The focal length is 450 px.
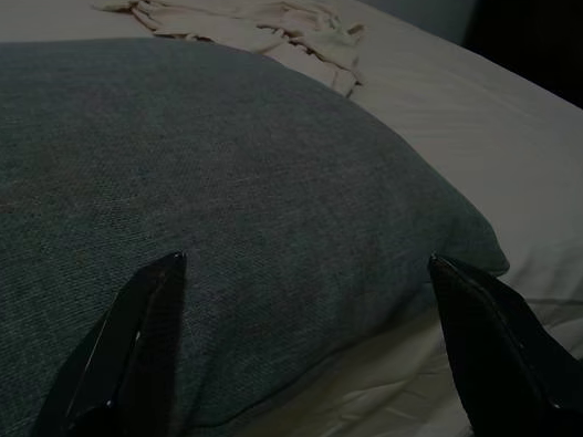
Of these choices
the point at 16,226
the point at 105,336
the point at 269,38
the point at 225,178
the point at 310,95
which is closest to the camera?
the point at 105,336

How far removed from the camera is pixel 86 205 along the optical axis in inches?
5.56

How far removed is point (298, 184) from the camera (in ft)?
0.624

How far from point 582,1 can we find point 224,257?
3.579ft

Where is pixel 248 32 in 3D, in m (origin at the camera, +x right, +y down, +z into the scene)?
(-0.067, -0.288, 0.683)

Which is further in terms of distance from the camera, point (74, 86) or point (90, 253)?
point (74, 86)

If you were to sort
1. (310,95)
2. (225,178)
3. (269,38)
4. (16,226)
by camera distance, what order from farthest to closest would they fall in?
(269,38), (310,95), (225,178), (16,226)

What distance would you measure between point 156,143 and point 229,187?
3.6cm

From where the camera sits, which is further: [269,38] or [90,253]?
[269,38]

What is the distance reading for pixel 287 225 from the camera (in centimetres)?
17.4

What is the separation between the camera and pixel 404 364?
1.053 feet

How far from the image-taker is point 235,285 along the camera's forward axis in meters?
0.146

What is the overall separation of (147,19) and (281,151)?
2.098 feet

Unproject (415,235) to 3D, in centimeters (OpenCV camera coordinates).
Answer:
(6.0, 0.8, 22.0)

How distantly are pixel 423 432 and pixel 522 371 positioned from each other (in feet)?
1.160

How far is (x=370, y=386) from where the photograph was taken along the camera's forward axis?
309 mm

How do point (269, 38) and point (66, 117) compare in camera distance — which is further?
point (269, 38)

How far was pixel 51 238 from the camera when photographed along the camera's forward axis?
12.8 cm

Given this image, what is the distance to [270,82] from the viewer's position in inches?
10.22

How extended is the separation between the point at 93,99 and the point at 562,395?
0.194 metres

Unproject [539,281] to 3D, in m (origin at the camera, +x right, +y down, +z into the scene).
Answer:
(0.211, 0.053, 0.392)

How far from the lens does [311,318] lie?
167 millimetres

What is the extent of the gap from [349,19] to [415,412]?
0.735 m
